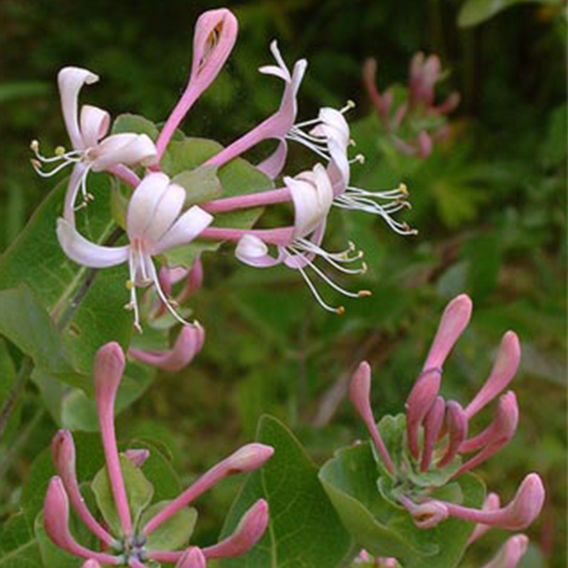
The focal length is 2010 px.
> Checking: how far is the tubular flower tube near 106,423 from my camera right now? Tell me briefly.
I'd estimate 34.0 cm.
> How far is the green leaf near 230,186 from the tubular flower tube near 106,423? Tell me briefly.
I get 4.6 cm.
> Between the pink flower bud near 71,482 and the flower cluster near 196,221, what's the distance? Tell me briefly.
Roughly 4.9 cm.
